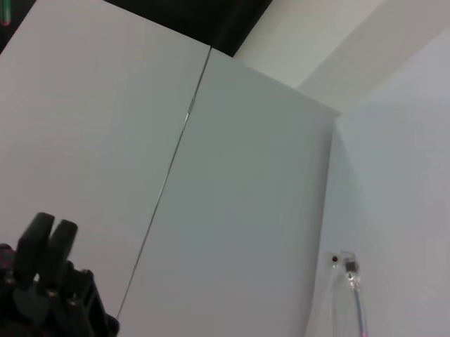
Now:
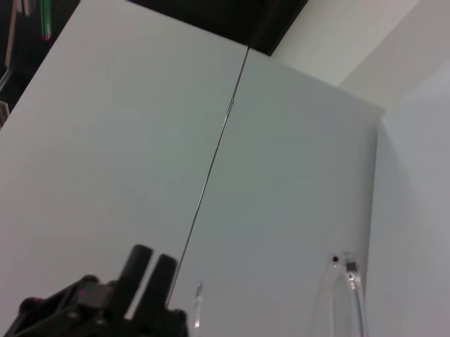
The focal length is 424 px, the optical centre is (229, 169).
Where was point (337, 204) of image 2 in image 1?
[291, 202]
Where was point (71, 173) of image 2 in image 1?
[28, 165]
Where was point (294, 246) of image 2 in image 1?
[249, 241]
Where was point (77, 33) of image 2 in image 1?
[38, 25]
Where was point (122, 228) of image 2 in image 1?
[80, 222]
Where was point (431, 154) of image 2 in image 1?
[377, 156]
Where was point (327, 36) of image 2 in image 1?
[288, 39]
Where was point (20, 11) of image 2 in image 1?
out of view
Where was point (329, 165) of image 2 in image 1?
[285, 164]
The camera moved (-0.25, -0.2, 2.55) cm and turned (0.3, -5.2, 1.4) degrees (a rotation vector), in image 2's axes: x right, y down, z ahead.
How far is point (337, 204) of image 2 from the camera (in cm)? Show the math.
Match in image 1: (291, 202)
Lens distortion: small
Without the rotation = (291, 202) rotated by (-0.3, 5.2, -1.4) degrees = (332, 203)
Disparity in x = 332 - 337 = -5 px, too small to triangulate
Estimated depth ≈ 87.5 cm
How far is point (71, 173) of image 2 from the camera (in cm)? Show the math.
Match in image 1: (28, 165)
Lens distortion: small
Without the rotation = (28, 165) rotated by (-0.3, 5.2, -1.4) degrees = (73, 172)
Disparity in x = 73 - 71 = 2 px, too small to triangulate
Estimated depth ≈ 74.2 cm
